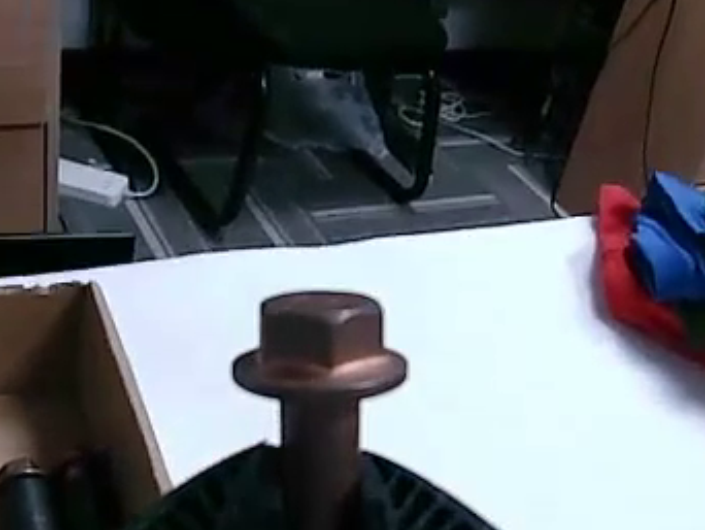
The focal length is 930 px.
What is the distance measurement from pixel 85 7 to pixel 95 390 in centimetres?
194.2

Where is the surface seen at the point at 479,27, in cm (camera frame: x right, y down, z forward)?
(36.0, -67.1, 268.1)

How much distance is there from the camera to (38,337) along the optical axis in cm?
41.6

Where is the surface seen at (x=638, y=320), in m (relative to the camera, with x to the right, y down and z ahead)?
(0.153, 0.030, 0.498)

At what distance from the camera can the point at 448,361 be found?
1.504 feet

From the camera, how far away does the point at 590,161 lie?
2.15m

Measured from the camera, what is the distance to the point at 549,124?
2.65 m

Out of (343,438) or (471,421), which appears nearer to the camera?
(343,438)

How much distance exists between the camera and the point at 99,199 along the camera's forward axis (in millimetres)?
1879

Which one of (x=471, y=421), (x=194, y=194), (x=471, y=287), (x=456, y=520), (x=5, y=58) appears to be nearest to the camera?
(x=456, y=520)

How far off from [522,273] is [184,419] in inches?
8.93

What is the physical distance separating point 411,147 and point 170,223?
0.74 meters

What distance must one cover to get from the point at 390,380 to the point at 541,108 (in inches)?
107.07

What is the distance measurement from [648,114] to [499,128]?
701 mm

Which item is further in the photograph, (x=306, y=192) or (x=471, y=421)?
(x=306, y=192)

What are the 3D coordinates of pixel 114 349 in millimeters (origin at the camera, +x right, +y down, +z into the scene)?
(-96, 34, 375)

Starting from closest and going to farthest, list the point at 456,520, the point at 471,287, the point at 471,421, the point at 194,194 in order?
the point at 456,520, the point at 471,421, the point at 471,287, the point at 194,194

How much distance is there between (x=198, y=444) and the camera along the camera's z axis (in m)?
0.40

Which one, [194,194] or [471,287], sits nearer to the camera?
[471,287]

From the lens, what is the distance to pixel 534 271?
544 mm

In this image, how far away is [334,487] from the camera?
12.4 cm

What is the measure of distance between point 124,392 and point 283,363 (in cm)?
25.2

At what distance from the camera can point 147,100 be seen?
7.546 feet
